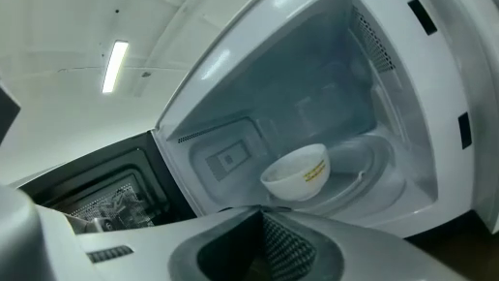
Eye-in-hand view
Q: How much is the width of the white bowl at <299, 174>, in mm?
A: 80
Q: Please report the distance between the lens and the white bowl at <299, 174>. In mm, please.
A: 148
